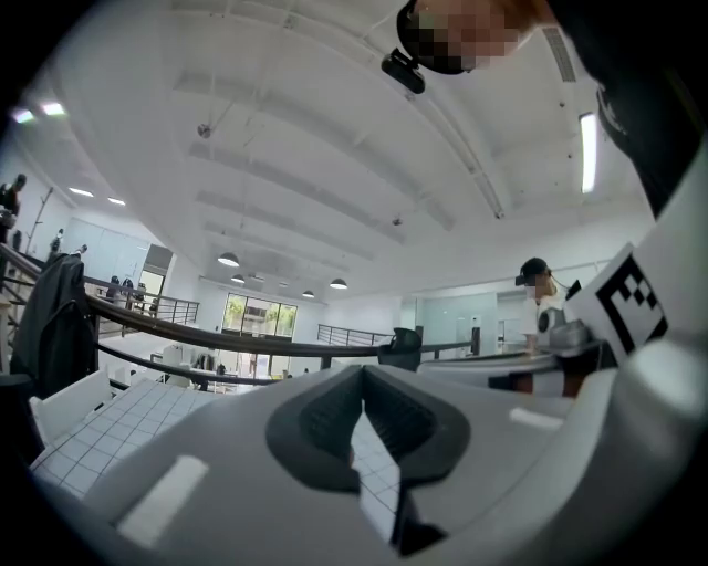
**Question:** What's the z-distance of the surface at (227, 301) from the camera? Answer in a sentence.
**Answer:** From the lens, the surface at (227, 301) is about 5.05 m away.

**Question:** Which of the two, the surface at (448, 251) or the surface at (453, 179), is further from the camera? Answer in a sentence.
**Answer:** Given the surface at (448, 251) and the surface at (453, 179), the farther one from the lens is the surface at (448, 251).

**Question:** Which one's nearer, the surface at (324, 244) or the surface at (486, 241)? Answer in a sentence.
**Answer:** Depth-wise, of the surface at (324, 244) and the surface at (486, 241), the nearer is the surface at (486, 241).

